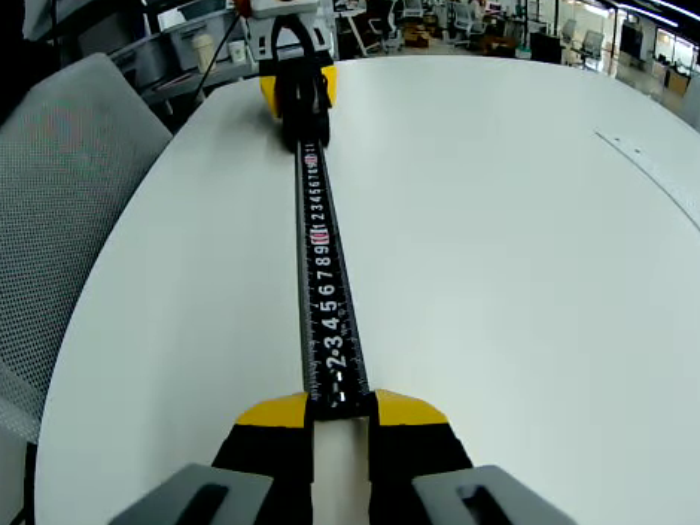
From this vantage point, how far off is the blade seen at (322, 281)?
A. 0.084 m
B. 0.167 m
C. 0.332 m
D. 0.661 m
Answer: B
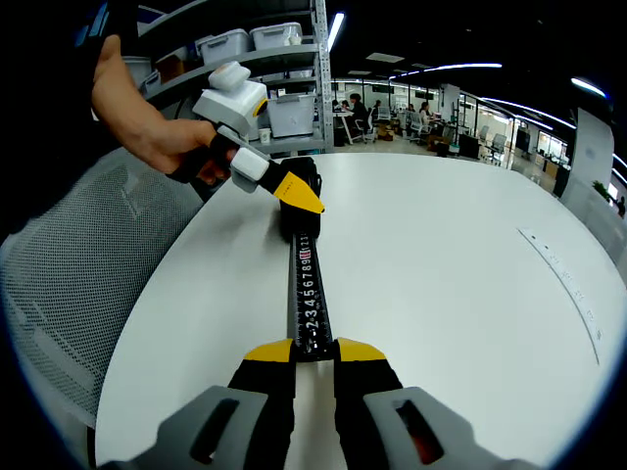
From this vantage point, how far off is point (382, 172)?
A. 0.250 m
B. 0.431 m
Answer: B
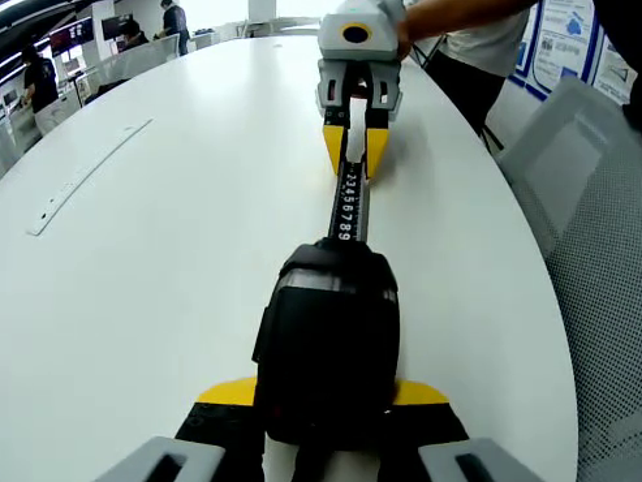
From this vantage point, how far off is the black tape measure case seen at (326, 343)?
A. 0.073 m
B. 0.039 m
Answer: A
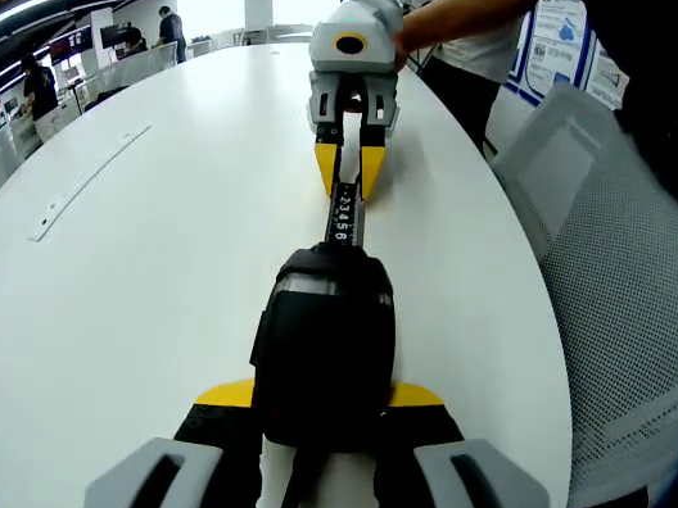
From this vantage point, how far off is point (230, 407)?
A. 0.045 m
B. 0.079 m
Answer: B
